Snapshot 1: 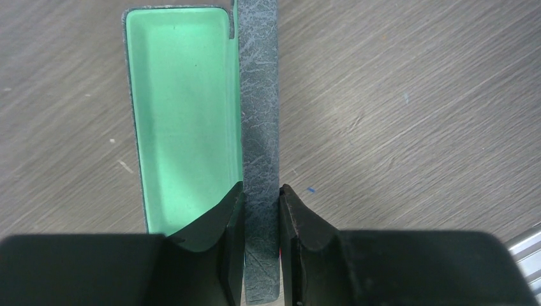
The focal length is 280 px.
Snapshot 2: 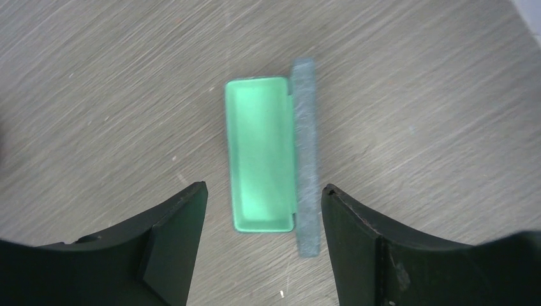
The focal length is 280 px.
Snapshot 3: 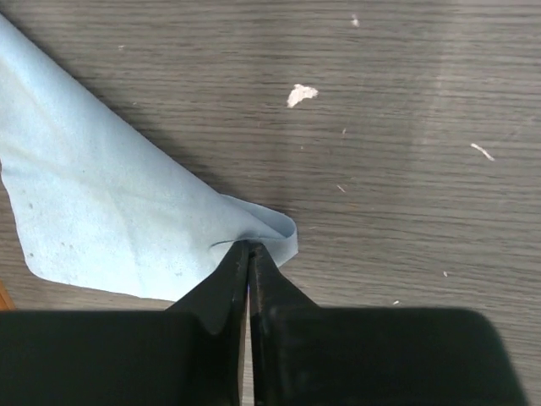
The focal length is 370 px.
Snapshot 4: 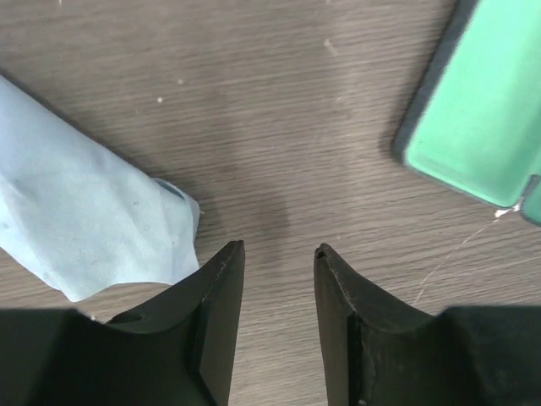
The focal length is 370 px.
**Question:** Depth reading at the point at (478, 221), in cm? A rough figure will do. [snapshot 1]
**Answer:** The depth is 26 cm.

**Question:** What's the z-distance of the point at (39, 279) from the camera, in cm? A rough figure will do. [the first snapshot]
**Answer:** 3 cm.

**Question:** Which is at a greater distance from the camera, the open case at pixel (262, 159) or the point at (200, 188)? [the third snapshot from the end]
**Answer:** The open case at pixel (262, 159) is more distant.

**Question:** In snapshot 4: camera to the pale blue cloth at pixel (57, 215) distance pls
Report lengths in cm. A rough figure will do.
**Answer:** Close to 15 cm.

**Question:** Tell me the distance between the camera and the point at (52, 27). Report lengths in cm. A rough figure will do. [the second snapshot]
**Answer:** Approximately 31 cm.

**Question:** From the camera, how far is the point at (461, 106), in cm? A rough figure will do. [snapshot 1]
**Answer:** 24 cm.

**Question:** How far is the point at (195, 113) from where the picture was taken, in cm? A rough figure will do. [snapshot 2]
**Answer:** Roughly 30 cm from the viewpoint.

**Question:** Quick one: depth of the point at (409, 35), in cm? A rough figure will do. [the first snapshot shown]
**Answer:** About 22 cm.

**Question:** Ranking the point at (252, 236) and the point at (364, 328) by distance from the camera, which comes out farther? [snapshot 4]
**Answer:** The point at (252, 236) is further.

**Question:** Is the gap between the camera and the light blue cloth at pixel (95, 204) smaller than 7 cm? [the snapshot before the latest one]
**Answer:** No

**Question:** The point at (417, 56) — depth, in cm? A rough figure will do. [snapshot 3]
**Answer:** Around 12 cm.

